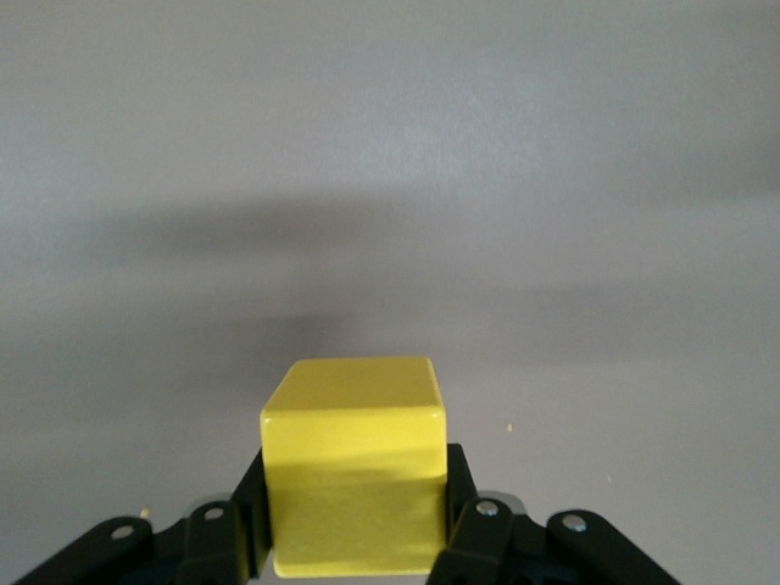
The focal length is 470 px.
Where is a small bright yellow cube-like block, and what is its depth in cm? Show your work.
Location: (354, 429)
Edge pixels: (264, 469), (446, 464)
Span in the image = √((446 - 264)² + (469 - 464)²) = 182 px
Actual span ≈ 4.8 cm
Distance from the camera = focal length × actual span / span in the image = 470 × 4.8 / 182 = 12.4 cm
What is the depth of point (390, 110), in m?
0.256
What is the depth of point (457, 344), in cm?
28.8
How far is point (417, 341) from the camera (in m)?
0.286
